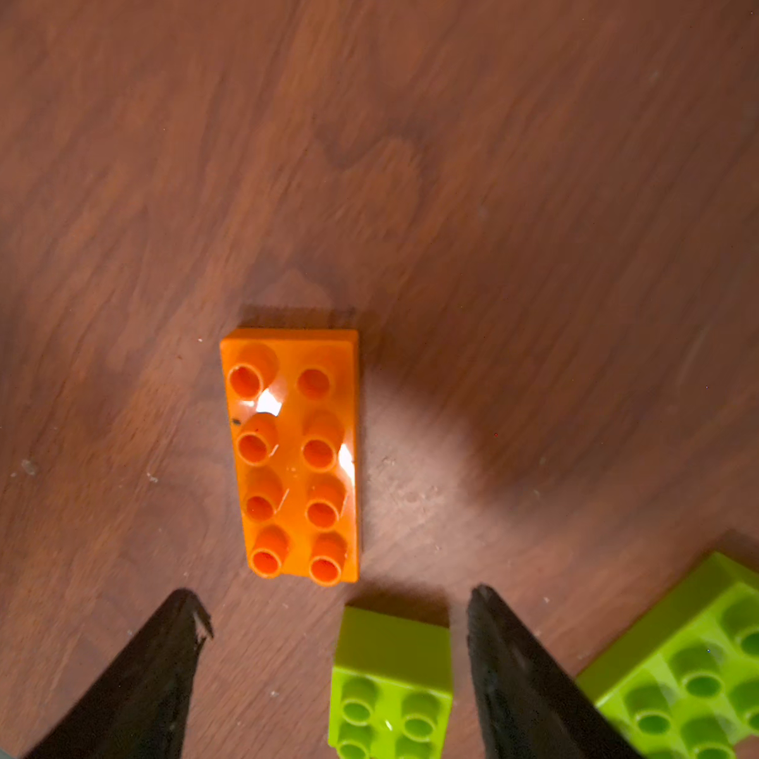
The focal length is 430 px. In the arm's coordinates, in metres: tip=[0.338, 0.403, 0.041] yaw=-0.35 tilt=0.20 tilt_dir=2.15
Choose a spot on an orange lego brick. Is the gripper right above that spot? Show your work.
Orange lego brick: pixel (290, 370)
Spot straight below the gripper: (352, 560)
Offset right in the image ≈ -0.014 m
Offset up in the image ≈ 0.048 m
Image right, in the arm's axes = (cos(yaw), sin(yaw)) = (cos(-0.35), sin(-0.35)) = (0.939, -0.343)
Image up, in the arm's axes = (-sin(yaw), cos(yaw)) = (0.343, 0.939)
Move = offset right × image right + offset up × image up = -0.014 × (0.939, -0.343) + 0.048 × (0.343, 0.939) = (0.003, 0.050) m
Goal = tip + move = (0.338, 0.403) + (0.003, 0.050) = (0.341, 0.453) m
Distance to move = √(0.003² + 0.050²) = 0.050 m
Lined up (within 0.02 m)? 0.050 ≥ 0.02, so no
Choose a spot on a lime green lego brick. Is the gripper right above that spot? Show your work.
Lime green lego brick: pixel (733, 649)
Spot straight below the gripper: (352, 560)
Offset right in the image ≈ 0.091 m
Offset up in the image ≈ -0.009 m
Image right, in the arm's axes = (cos(yaw), sin(yaw)) = (cos(-0.35), sin(-0.35)) = (0.939, -0.343)
Image up, in the arm's axes = (-sin(yaw), cos(yaw)) = (0.343, 0.939)
Move = offset right × image right + offset up × image up = 0.091 × (0.939, -0.343) + (-0.009) × (0.343, 0.939) = (0.082, -0.040) m
Goal = tip + move = (0.338, 0.403) + (0.082, -0.040) = (0.420, 0.363) m
Distance to move = √(0.082² + (-0.040)²) = 0.091 m
Lined up (within 0.02 m)? 0.091 ≥ 0.02, so no
